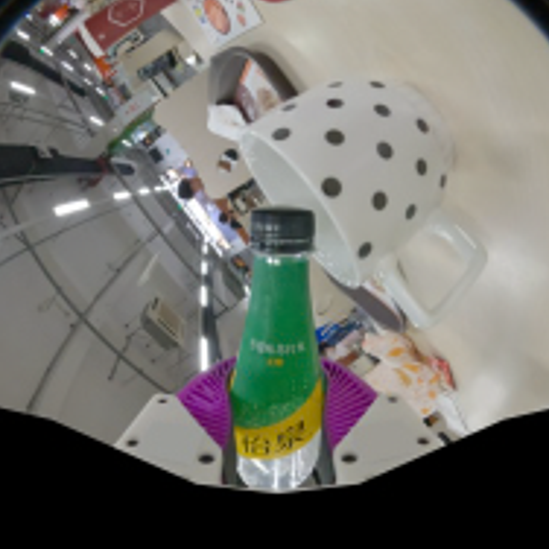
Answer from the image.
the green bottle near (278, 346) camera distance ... 0.1 metres.
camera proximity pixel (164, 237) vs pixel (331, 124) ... Pixel (331, 124).
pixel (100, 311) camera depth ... 3.6 metres.
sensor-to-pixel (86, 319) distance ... 3.1 metres.
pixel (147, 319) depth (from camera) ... 3.8 metres.
